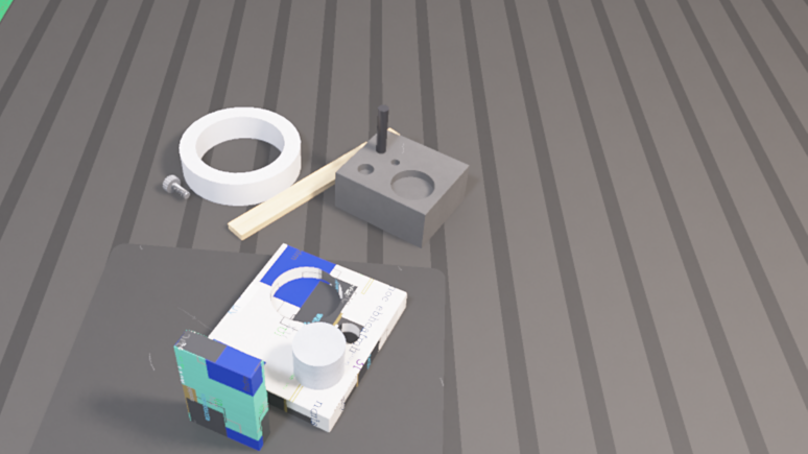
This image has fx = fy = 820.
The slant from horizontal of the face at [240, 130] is 90 degrees.
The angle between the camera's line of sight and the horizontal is 45 degrees.
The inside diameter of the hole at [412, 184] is 4 centimetres.
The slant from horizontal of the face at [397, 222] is 90 degrees.
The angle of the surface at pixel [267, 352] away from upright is 90 degrees.
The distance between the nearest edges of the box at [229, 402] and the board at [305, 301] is 2 centimetres.
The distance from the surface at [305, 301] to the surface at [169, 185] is 17 centimetres.
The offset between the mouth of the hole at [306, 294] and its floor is 1 centimetre.
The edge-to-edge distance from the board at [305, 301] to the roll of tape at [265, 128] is 7 centimetres.
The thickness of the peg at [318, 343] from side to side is 3 centimetres.
